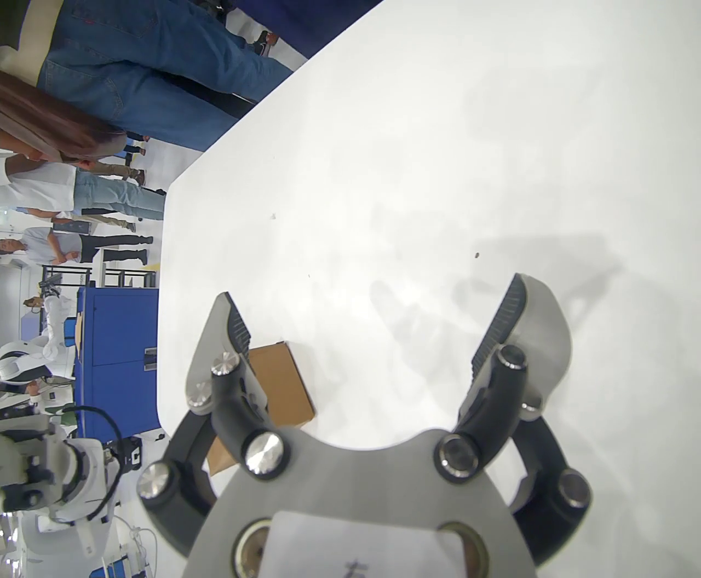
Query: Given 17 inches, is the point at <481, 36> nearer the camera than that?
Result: yes
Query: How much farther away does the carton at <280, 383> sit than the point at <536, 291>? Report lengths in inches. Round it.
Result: Depth difference is 7 inches.
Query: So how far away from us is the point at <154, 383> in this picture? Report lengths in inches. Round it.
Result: It's 41 inches away.
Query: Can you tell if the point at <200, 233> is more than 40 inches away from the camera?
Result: no
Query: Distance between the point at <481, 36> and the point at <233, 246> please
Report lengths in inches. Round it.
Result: Estimated: 15 inches.
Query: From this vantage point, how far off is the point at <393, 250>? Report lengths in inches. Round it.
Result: It's roughly 9 inches from the lens.
